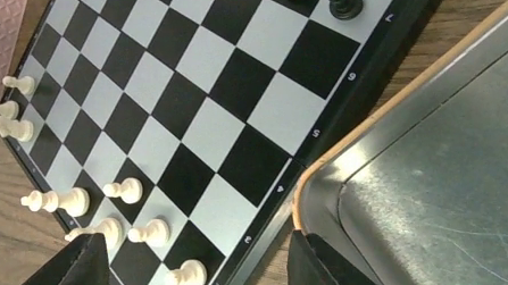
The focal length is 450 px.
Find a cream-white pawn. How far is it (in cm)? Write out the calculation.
Position in the image: (190, 276)
Edge pixels: (167, 275), (206, 275)
Size in the image = 206 - 167 = 39 px
True size ≈ 2.2 cm
Distance = focal length × true size / size in the image = 450 × 2.2 / 39 = 25.4 cm
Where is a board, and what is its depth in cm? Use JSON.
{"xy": [193, 83], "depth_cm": 26.7}
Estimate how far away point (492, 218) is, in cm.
17.7
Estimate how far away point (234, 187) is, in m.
0.237
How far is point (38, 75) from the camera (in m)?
0.372
